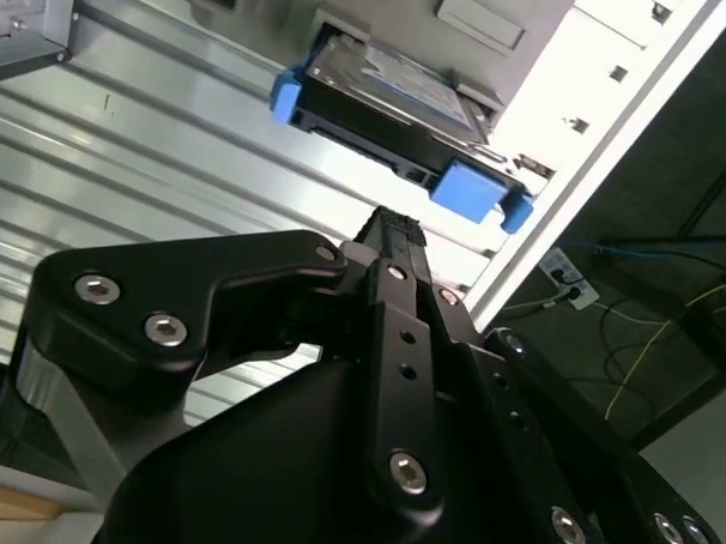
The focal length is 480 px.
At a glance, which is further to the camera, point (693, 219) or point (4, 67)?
point (693, 219)

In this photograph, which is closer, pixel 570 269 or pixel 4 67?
pixel 4 67

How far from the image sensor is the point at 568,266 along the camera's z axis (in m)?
1.34

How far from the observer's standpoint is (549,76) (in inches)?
12.62

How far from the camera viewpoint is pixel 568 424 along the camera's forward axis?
10.3 cm

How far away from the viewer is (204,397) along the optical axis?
0.51 m

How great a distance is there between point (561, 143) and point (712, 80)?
104.2cm

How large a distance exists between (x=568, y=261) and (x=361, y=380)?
1.38 metres

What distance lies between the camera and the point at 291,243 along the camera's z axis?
11.2cm

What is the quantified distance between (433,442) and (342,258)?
0.06 metres

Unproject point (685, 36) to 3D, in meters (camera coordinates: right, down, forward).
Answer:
(0.211, -0.154, 0.304)

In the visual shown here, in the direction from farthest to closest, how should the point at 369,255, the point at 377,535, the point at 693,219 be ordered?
1. the point at 693,219
2. the point at 369,255
3. the point at 377,535

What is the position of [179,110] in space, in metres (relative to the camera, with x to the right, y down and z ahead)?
(-0.134, -0.118, 0.342)

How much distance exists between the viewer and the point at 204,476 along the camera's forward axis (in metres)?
0.06

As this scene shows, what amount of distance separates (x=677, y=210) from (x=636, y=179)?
155mm

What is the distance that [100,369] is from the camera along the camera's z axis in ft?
0.23

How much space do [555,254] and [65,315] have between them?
4.558ft

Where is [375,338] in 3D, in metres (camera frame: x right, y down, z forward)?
(0.002, 0.013, 0.091)

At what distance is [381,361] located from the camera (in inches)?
3.34

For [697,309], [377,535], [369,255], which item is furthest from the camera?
[697,309]

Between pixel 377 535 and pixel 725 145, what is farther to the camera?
pixel 725 145

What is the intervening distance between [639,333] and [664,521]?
1.61 meters

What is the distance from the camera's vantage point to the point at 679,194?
4.005ft
